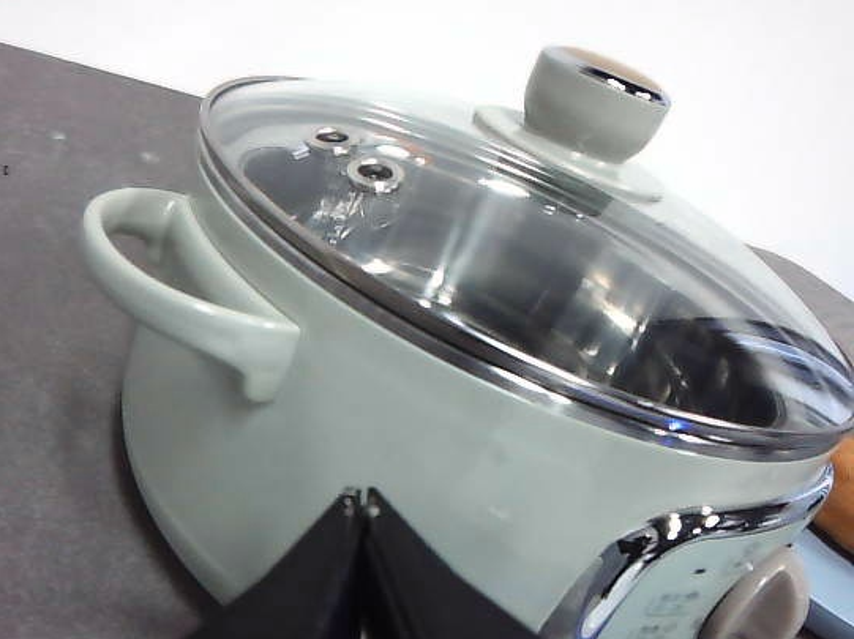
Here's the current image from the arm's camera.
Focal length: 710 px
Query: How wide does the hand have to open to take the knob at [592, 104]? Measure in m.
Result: 0.044
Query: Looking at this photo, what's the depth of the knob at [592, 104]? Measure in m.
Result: 0.224
